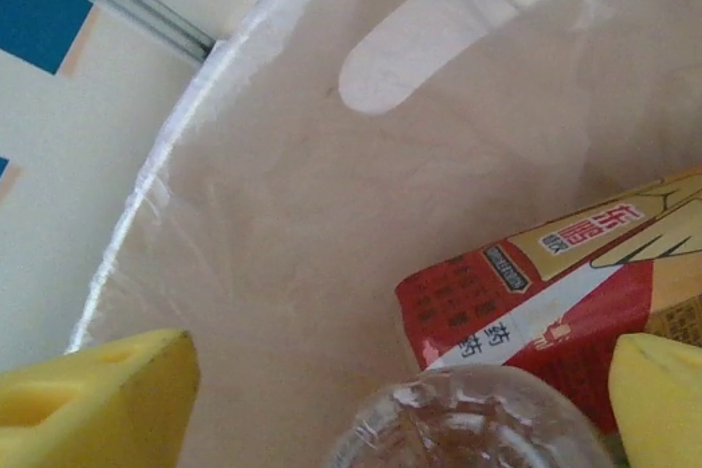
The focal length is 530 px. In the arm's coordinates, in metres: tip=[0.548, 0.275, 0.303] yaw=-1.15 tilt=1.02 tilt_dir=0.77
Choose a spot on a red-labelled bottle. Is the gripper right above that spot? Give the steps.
Red-labelled bottle: pixel (600, 275)
Spot straight below the gripper: (521, 382)
Offset right in the picture ≈ 0.025 m
Offset up in the picture ≈ 0.031 m
Picture right, in the arm's axes = (cos(yaw), sin(yaw)) = (cos(-1.15), sin(-1.15)) = (0.408, -0.913)
Picture up, in the arm's axes = (-sin(yaw), cos(yaw)) = (0.913, 0.408)
Move = offset right × picture right + offset up × picture up = 0.025 × (0.408, -0.913) + 0.031 × (0.913, 0.408) = (0.039, -0.010) m
Target = tip + move = (0.548, 0.275) + (0.039, -0.010) = (0.587, 0.265) m
Distance to move = √(0.039² + (-0.010)²) = 0.040 m
Lined up (within 0.02 m)? 0.040 ≥ 0.02, so no
